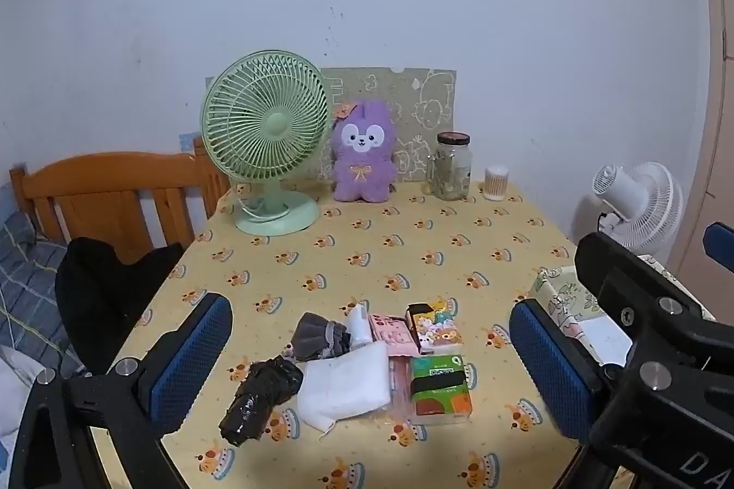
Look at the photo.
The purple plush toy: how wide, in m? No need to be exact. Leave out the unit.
0.12

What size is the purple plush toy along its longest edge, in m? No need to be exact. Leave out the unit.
0.22

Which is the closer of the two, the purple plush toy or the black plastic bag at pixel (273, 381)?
black plastic bag

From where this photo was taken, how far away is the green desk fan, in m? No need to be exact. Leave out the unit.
0.48

